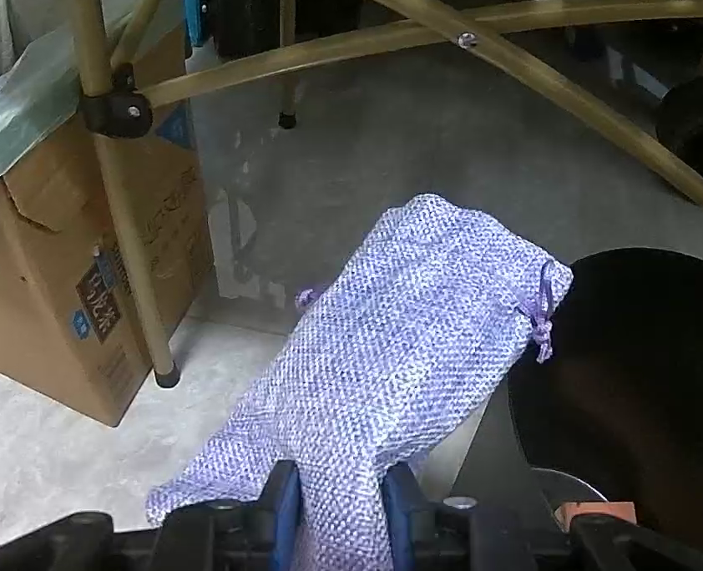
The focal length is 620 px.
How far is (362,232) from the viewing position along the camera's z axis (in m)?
0.723

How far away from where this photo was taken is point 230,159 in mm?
799

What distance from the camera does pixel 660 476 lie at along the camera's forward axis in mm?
435

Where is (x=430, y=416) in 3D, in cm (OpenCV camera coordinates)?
(1.9, 3.2, 15.0)

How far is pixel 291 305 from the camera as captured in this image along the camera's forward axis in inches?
25.53

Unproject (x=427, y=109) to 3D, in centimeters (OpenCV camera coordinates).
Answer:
(11.2, -26.0, 89.3)

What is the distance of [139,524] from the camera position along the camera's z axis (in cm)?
48.5

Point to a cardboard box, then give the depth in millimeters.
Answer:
(31, 299), 399 millimeters

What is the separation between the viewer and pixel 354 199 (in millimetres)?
759

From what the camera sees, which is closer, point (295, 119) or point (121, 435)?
point (121, 435)

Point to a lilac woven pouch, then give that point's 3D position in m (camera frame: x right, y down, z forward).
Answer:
(397, 349), at (0.012, 0.016, 0.160)

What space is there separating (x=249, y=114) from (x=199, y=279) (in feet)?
1.077

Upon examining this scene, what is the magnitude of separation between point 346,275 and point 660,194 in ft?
2.528

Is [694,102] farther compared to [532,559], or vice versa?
[694,102]

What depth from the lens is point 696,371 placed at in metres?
0.379

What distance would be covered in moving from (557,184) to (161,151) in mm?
533

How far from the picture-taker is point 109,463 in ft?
1.705

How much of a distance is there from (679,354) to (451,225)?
10.86 inches
